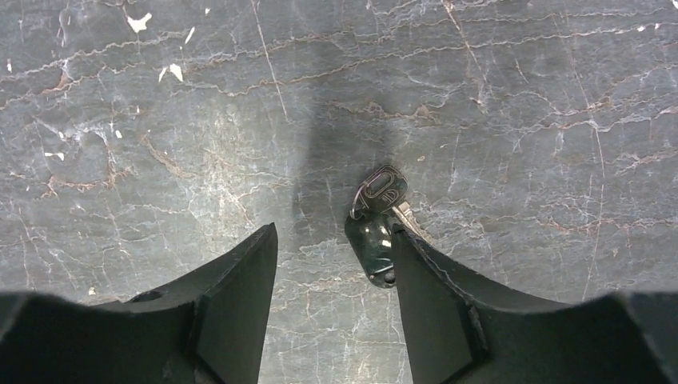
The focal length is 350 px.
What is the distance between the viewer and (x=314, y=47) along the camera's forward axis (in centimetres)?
15.6

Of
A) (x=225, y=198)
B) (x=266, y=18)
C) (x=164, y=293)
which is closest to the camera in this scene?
(x=164, y=293)

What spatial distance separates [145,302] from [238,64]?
12.0 centimetres

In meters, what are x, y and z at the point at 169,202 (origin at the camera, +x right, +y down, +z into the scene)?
(-0.085, 0.004, 0.174)

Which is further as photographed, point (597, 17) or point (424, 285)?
point (597, 17)

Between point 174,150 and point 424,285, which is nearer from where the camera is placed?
point 424,285

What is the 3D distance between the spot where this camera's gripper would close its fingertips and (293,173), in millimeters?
40

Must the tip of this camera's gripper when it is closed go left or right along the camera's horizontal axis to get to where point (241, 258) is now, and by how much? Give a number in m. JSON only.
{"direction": "left", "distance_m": 0.027}

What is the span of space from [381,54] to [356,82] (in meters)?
0.017

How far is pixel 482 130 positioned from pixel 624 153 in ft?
0.243

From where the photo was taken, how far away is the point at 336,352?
199mm

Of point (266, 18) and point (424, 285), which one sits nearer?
point (424, 285)

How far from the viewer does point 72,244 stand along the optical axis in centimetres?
17.9

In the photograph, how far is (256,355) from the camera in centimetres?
11.2

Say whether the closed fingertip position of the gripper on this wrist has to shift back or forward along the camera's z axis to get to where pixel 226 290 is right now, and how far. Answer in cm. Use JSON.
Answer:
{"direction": "back", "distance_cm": 6.7}

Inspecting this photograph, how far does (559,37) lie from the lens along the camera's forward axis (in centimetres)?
15.7

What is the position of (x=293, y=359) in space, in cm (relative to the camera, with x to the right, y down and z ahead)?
(-2.5, 9.7, 20.0)

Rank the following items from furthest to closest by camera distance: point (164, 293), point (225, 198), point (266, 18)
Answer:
point (225, 198)
point (266, 18)
point (164, 293)

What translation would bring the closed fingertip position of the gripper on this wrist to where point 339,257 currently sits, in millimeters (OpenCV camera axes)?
(3, 17, 34)

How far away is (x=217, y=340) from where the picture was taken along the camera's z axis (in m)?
0.076

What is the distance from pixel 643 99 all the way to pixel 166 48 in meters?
0.226

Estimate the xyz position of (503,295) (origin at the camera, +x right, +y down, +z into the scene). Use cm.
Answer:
(3.6, 2.2, 7.5)

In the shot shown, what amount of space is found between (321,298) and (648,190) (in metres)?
0.180

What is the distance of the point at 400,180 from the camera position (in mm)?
173

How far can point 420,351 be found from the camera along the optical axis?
10.0 centimetres

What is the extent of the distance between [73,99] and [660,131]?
0.929 feet

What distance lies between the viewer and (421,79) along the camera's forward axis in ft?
0.528
